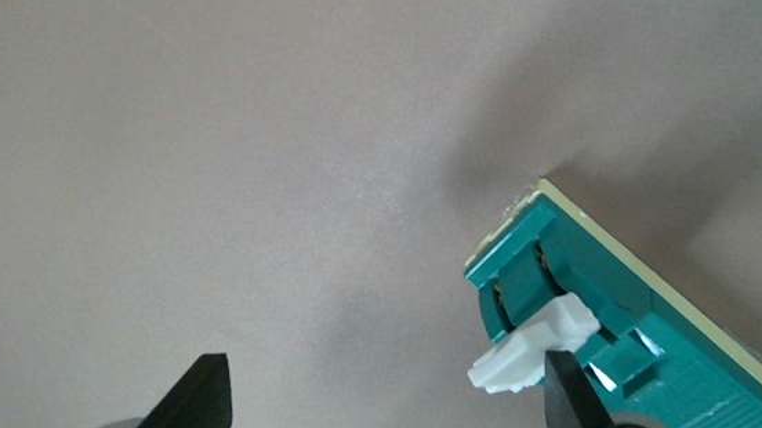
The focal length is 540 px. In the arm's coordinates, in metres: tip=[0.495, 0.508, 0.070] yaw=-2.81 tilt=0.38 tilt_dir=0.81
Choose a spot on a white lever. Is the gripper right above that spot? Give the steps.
White lever: at (529, 355)
Going straight down, the gripper lands at: (452, 260)
Offset right in the image ≈ 0.040 m
Offset up in the image ≈ -0.002 m
Image right, in the arm's axes = (cos(yaw), sin(yaw)) = (cos(-2.81), sin(-2.81)) = (-0.946, -0.326)
Image up, in the arm's axes = (-sin(yaw), cos(yaw)) = (0.326, -0.946)
Move = offset right × image right + offset up × image up = 0.040 × (-0.946, -0.326) + (-0.002) × (0.326, -0.946) = (-0.038, -0.011) m
Goal = tip + move = (0.495, 0.508) + (-0.038, -0.011) = (0.457, 0.497) m
Length of the move = √((-0.038)² + (-0.011)²) = 0.040 m
Lined up (within 0.02 m)? 0.040 ≥ 0.02, so no
